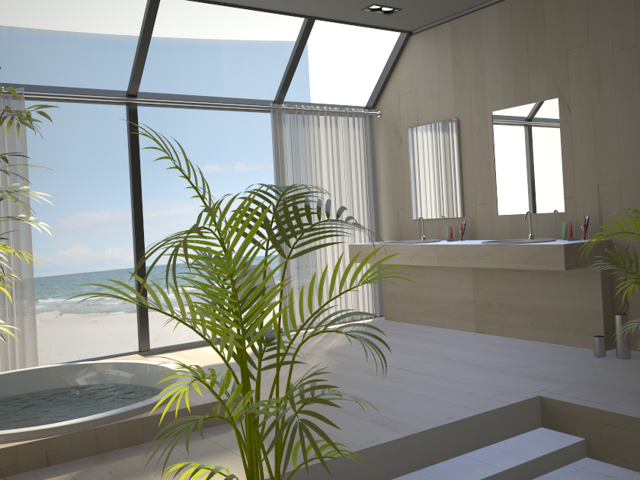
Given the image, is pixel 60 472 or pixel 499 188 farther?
pixel 499 188

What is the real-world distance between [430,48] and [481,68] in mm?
666

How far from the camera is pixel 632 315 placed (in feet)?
15.3

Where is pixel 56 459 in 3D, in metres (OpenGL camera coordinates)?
(-1.18, -0.97, -3.07)

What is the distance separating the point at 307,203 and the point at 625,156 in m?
3.30

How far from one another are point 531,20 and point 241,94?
1196 cm

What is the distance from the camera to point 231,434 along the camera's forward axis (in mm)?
3347

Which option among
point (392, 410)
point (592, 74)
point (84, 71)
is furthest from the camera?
point (84, 71)

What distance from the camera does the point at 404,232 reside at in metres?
6.57

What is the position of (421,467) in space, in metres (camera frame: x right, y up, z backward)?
(0.48, -1.07, -3.21)

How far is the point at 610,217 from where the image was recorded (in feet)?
15.5

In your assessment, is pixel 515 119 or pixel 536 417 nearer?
pixel 536 417

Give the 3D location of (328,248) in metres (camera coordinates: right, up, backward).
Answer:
(0.08, -0.08, -6.44)

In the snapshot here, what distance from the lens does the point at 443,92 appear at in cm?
601

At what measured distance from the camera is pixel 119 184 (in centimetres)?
1550

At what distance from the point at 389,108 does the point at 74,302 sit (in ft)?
35.5

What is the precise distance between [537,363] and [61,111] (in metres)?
13.2

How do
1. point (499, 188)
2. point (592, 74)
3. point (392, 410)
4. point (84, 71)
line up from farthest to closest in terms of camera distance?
point (84, 71), point (499, 188), point (592, 74), point (392, 410)

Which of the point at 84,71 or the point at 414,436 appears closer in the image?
the point at 414,436

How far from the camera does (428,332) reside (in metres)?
5.85

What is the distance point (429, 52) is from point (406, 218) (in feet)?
5.18

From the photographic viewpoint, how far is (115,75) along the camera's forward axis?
15441 mm

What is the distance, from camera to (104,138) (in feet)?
50.4
